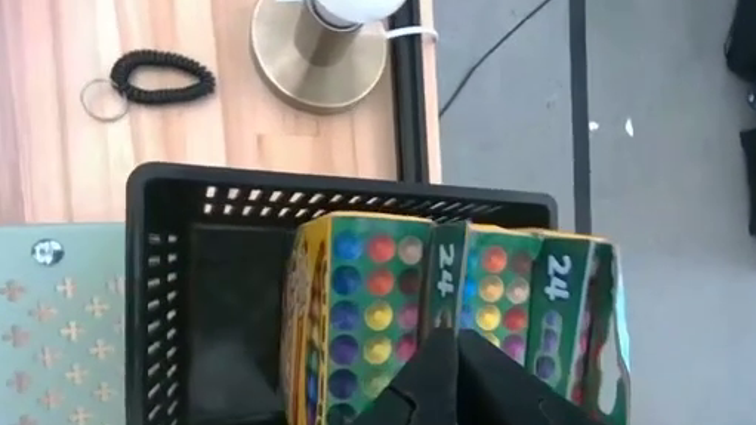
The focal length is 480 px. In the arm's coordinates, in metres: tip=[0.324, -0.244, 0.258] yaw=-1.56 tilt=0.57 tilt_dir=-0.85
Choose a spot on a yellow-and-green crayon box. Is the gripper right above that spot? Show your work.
Yellow-and-green crayon box: at (481, 256)
Spot straight below the gripper: (327, 306)
Gap right in the image ≈ 0.013 m
Gap up in the image ≈ 0.021 m
Image right, in the arm's axes = (cos(yaw), sin(yaw)) = (cos(-1.56), sin(-1.56)) = (0.011, -1.000)
Image up, in the arm's axes = (-sin(yaw), cos(yaw)) = (1.000, 0.011)
Move = gap right * image right + gap up * image up = 0.013 * (0.011, -1.000) + 0.021 * (1.000, 0.011) = (0.021, -0.013) m
New position = tip + move = (0.324, -0.244) + (0.021, -0.013) = (0.345, -0.257) m
Distance to move = sqrt(0.021^2 + (-0.013)^2) = 0.025 m
Lined up (within 0.02 m)? 0.025 >= 0.02, so no
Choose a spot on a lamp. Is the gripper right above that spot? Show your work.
Lamp: at (320, 34)
Spot straight below the gripper: (327, 306)
Gap right in the image ≈ 0.019 m
Gap up in the image ≈ 0.163 m
Image right, in the arm's axes = (cos(yaw), sin(yaw)) = (cos(-1.56), sin(-1.56)) = (0.011, -1.000)
Image up, in the arm's axes = (-sin(yaw), cos(yaw)) = (1.000, 0.011)
Move = gap right * image right + gap up * image up = 0.019 * (0.011, -1.000) + 0.163 * (1.000, 0.011) = (0.163, -0.017) m
New position = tip + move = (0.324, -0.244) + (0.163, -0.017) = (0.487, -0.261) m
Distance to move = sqrt(0.163^2 + (-0.017)^2) = 0.164 m
Lined up (within 0.02 m)? 0.164 >= 0.02, so no
